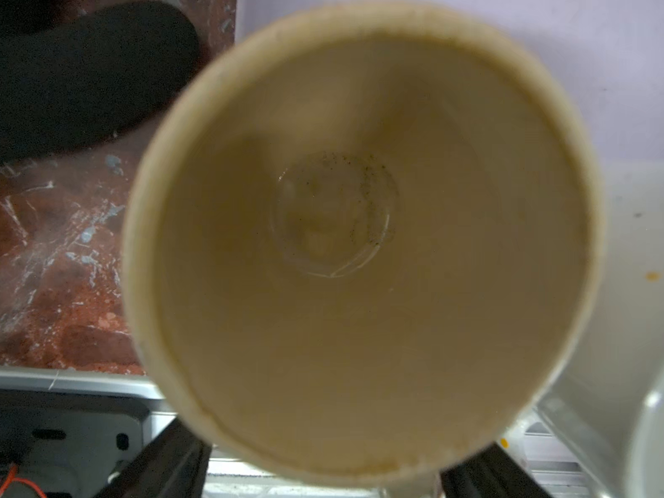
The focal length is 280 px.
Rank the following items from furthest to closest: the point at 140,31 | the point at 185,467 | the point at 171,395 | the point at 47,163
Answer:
the point at 47,163
the point at 140,31
the point at 185,467
the point at 171,395

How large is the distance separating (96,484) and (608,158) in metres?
0.320

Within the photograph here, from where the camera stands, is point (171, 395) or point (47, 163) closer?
point (171, 395)

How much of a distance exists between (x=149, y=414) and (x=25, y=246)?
3.97 inches

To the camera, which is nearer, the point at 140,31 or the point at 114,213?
the point at 140,31

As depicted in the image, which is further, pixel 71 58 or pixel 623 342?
pixel 71 58

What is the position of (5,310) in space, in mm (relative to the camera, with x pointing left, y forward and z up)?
(159, 132, -28)

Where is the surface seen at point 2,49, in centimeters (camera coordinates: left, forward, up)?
(10.8, 8.9, 6.1)

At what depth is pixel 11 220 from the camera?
0.400 ft

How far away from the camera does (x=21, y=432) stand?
142mm

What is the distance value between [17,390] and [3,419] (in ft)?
0.047

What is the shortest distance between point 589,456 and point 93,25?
18.3 cm

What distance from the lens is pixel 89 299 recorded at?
13.5 centimetres

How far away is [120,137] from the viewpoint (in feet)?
0.389

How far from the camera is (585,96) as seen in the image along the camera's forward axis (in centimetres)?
13.5

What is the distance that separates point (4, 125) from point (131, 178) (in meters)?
0.040

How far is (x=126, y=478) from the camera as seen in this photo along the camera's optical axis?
5.9 centimetres

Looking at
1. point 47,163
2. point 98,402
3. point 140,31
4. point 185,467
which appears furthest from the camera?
point 98,402

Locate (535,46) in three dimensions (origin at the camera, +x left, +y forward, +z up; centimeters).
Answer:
(-8.9, 12.7, 8.3)

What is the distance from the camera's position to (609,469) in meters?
0.065

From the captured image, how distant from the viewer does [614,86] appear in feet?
0.444

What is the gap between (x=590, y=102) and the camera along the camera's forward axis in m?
0.136

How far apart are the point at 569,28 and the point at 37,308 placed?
27.4 cm
